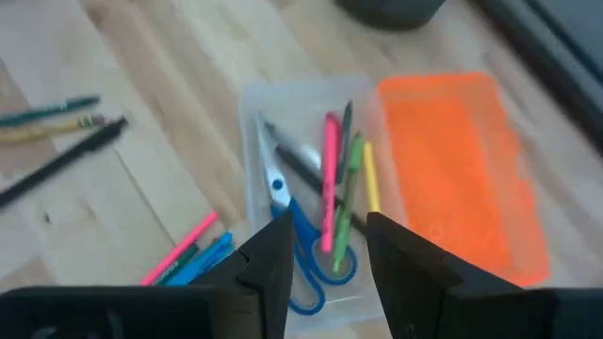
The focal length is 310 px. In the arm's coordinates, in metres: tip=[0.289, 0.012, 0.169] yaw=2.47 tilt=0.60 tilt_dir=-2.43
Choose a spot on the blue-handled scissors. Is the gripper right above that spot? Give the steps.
Blue-handled scissors: at (301, 247)
Spot straight below the gripper: (288, 235)
Error right in the image ≈ 0.009 m
Error up in the image ≈ -0.010 m
Image right, in the arm's axes = (cos(yaw), sin(yaw)) = (cos(2.47), sin(2.47)) = (-0.783, 0.622)
Image up, in the arm's axes = (-sin(yaw), cos(yaw)) = (-0.622, -0.783)
Move = error right × image right + error up × image up = 0.009 × (-0.783, 0.622) + (-0.010) × (-0.622, -0.783) = (-0.001, 0.013) m
Goal = tip + move = (0.289, 0.012) + (-0.001, 0.013) = (0.288, 0.025) m
Length of the move = √((-0.001)² + 0.013²) = 0.013 m
Lined up (within 0.02 m)? 0.013 < 0.02, so yes
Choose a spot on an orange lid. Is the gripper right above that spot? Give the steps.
Orange lid: at (456, 169)
Spot straight below the gripper: (288, 235)
Error right in the image ≈ 0.178 m
Error up in the image ≈ 0.069 m
Image right, in the arm's axes = (cos(yaw), sin(yaw)) = (cos(2.47), sin(2.47)) = (-0.783, 0.622)
Image up, in the arm's axes = (-sin(yaw), cos(yaw)) = (-0.622, -0.783)
Move = error right × image right + error up × image up = 0.178 × (-0.783, 0.622) + 0.069 × (-0.622, -0.783) = (-0.182, 0.057) m
Goal = tip + move = (0.289, 0.012) + (-0.182, 0.057) = (0.107, 0.069) m
Length of the move = √((-0.182)² + 0.057²) = 0.191 m
Lined up (within 0.02 m)? 0.191 ≥ 0.02, so no
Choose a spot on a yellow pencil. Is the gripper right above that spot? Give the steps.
Yellow pencil: at (370, 179)
Spot straight below the gripper: (288, 235)
Error right in the image ≈ 0.075 m
Error up in the image ≈ 0.052 m
Image right, in the arm's axes = (cos(yaw), sin(yaw)) = (cos(2.47), sin(2.47)) = (-0.783, 0.622)
Image up, in the arm's axes = (-sin(yaw), cos(yaw)) = (-0.622, -0.783)
Move = error right × image right + error up × image up = 0.075 × (-0.783, 0.622) + 0.052 × (-0.622, -0.783) = (-0.091, 0.006) m
Goal = tip + move = (0.289, 0.012) + (-0.091, 0.006) = (0.198, 0.018) m
Length of the move = √((-0.091)² + 0.006²) = 0.091 m
Lined up (within 0.02 m)? 0.091 ≥ 0.02, so no
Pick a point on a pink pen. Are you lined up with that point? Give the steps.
Pink pen: at (329, 179)
Spot straight below the gripper: (288, 235)
Error right in the image ≈ 0.035 m
Error up in the image ≈ 0.051 m
Image right, in the arm's axes = (cos(yaw), sin(yaw)) = (cos(2.47), sin(2.47)) = (-0.783, 0.622)
Image up, in the arm's axes = (-sin(yaw), cos(yaw)) = (-0.622, -0.783)
Move = error right × image right + error up × image up = 0.035 × (-0.783, 0.622) + 0.051 × (-0.622, -0.783) = (-0.059, -0.018) m
Goal = tip + move = (0.289, 0.012) + (-0.059, -0.018) = (0.230, -0.006) m
Length of the move = √((-0.059)² + (-0.018)²) = 0.062 m
Lined up (within 0.02 m)? 0.062 ≥ 0.02, so no
